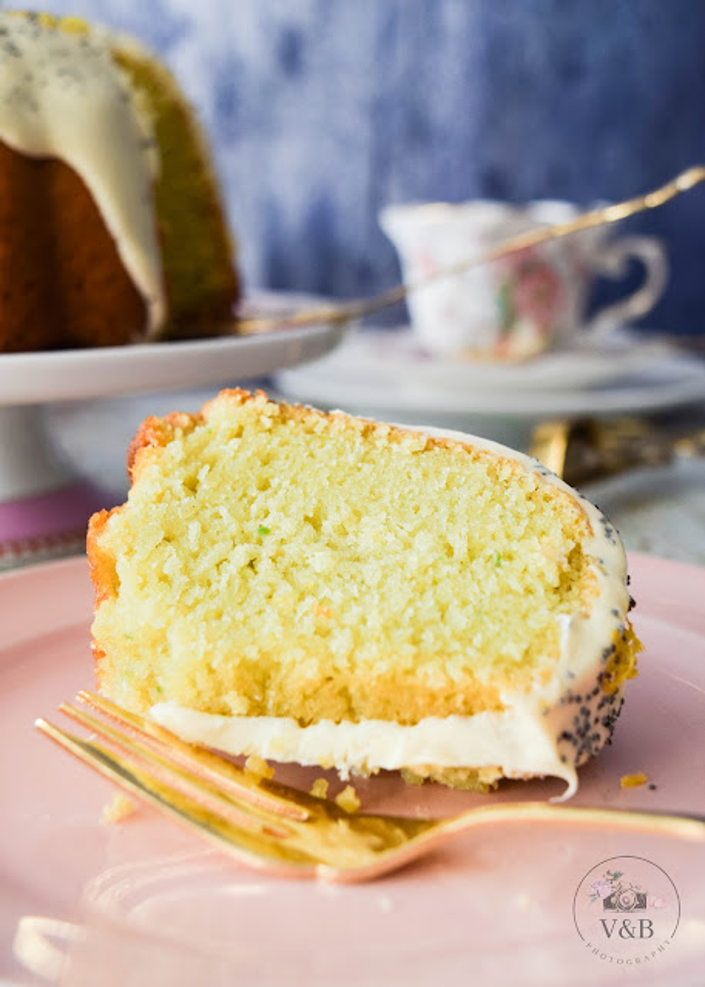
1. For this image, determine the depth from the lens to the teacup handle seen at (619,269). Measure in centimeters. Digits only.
58.7
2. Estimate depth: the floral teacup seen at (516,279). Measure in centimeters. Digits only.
53.4
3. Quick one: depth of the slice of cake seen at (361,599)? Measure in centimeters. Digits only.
26.7
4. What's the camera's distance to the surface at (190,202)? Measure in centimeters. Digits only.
44.4
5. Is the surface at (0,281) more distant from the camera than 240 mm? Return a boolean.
True
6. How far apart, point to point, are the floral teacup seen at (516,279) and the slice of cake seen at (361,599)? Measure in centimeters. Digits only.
28.9
